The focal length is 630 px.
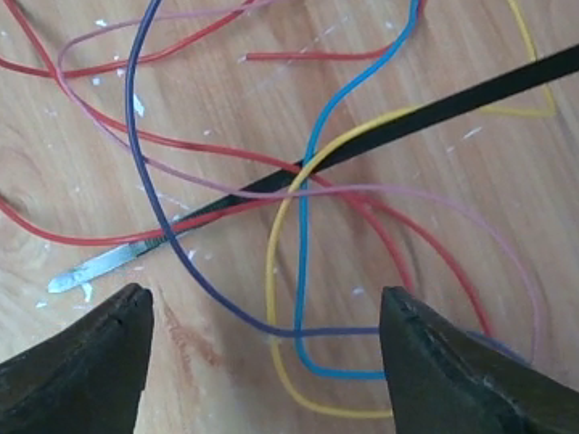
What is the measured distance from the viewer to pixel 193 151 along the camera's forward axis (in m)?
0.189

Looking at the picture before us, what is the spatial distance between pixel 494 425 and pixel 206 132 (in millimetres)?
135

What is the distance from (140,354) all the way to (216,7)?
112 millimetres

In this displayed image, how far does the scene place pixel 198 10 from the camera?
193 millimetres

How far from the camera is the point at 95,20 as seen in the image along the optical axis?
188 mm

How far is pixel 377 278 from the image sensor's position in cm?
19.3

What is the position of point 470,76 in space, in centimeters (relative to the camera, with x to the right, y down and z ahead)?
(5.8, -4.5, 20.2)

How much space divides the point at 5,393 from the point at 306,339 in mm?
117

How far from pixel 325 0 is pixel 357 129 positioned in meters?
0.042

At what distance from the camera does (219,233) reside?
18.8cm

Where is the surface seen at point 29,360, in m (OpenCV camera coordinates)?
(-0.040, 0.022, 0.095)

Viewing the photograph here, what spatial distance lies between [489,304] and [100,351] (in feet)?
0.436

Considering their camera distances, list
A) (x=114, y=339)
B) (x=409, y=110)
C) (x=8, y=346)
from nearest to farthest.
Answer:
(x=114, y=339) < (x=8, y=346) < (x=409, y=110)

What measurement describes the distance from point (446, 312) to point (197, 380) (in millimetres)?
79

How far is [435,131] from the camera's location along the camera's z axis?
19.9 centimetres

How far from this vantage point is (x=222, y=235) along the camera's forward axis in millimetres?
188

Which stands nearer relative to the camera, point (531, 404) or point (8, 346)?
point (531, 404)

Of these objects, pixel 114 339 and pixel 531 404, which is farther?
pixel 114 339

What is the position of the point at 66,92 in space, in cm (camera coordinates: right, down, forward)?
(-6.7, -3.7, 18.5)

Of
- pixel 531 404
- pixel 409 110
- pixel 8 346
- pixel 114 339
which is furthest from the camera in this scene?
pixel 409 110

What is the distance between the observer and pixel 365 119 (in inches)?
7.74

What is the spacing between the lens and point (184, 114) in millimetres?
189

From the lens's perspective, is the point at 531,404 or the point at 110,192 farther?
the point at 110,192
